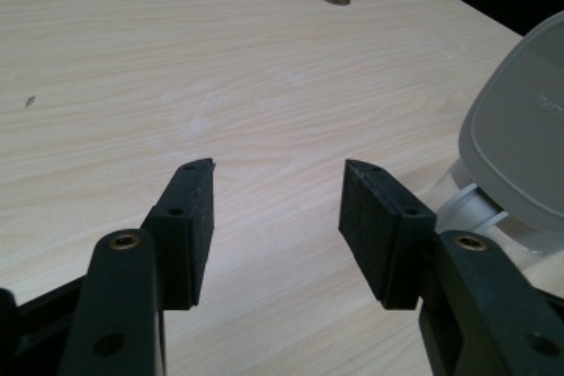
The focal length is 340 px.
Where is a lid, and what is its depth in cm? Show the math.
Position in the image: (531, 133)
Edges: (524, 38), (524, 221)
Size in pixels = 221 - 38 = 183 px
Physical size ≈ 8.1 cm
Distance from the camera = focal length · physical size / size in pixels = 340 · 8.1 / 183 = 15.0 cm
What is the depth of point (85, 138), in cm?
28.1
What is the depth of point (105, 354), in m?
0.049
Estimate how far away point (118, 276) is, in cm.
6.3
